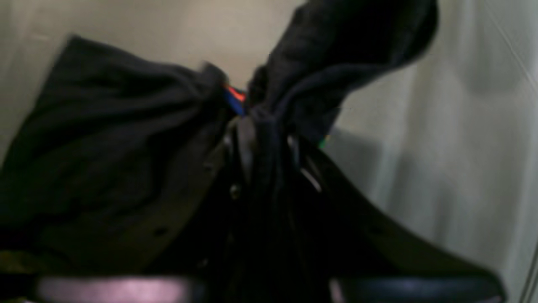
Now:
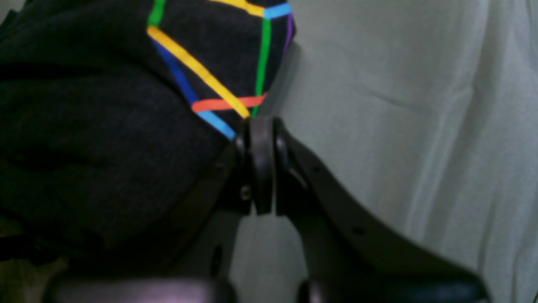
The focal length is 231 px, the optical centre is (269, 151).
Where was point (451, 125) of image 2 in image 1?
[392, 149]
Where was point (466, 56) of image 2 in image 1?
[400, 90]
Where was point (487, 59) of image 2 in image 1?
[420, 91]
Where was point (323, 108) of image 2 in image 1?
hidden
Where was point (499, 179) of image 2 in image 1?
[442, 196]
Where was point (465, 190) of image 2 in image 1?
[410, 207]
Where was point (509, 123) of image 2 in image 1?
[446, 144]
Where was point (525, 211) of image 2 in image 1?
[472, 225]
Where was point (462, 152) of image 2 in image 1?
[404, 173]
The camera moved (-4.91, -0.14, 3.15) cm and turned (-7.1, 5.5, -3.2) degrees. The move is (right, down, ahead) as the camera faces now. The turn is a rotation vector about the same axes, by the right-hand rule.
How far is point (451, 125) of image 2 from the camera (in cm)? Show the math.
Same point in image 1: (392, 149)
Lens distortion: small
With the camera's turn undone = (392, 149) rotated by (7.1, -5.5, 3.2) degrees = (366, 127)
Shift in x = 366 - 451 = -85 px
Pixels from centre = 366 - 269 = 97 px
Depth = (focal length * move right - pixels from centre * move ahead) / shift = (231 * (-4.91) - 97 * 3.15) / (-85) = (-1134.21 - 305.55) / (-85) = -1439.76 / (-85) = 16.9 cm
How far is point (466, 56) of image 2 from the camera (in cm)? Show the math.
Same point in image 1: (400, 90)
Lens distortion: small
With the camera's turn undone = (400, 90) rotated by (7.1, -5.5, 3.2) degrees = (380, 69)
Shift in x = 380 - 466 = -86 px
Pixels from centre = 380 - 269 = 111 px
Depth = (focal length * move right - pixels from centre * move ahead) / shift = (231 * (-4.91) - 111 * 3.15) / (-86) = (-1134.21 - 349.65) / (-86) = -1483.86 / (-86) = 17.3 cm
